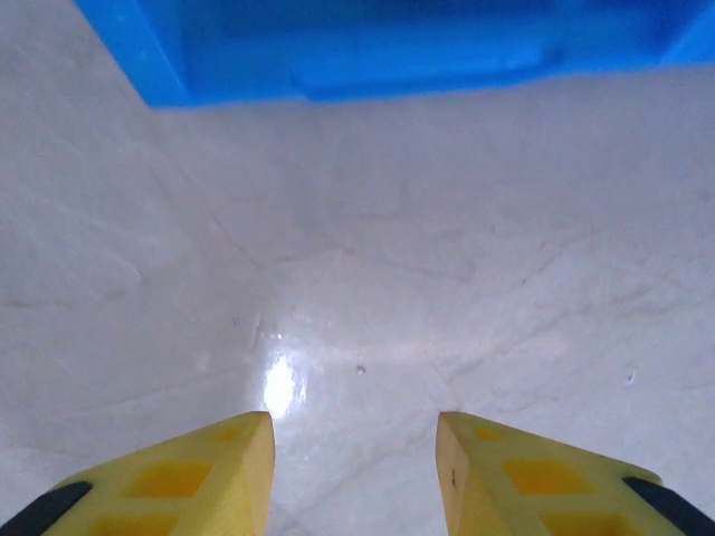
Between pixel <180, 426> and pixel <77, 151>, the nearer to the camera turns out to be pixel <77, 151>.
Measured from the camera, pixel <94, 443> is 204 mm away.
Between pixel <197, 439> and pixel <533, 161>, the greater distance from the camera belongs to pixel <533, 161>.
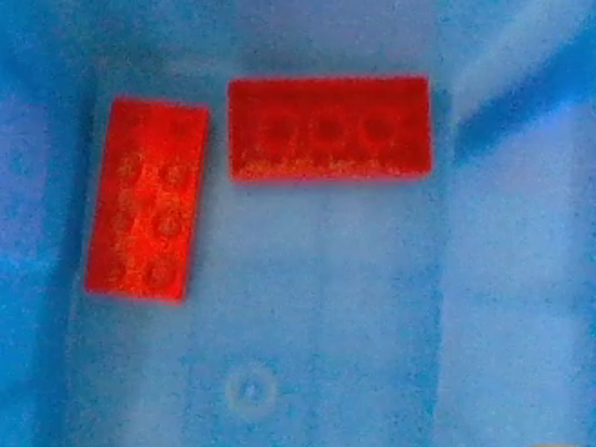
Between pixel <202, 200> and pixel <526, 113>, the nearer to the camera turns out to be pixel <526, 113>.
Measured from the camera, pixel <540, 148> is 181 mm away.
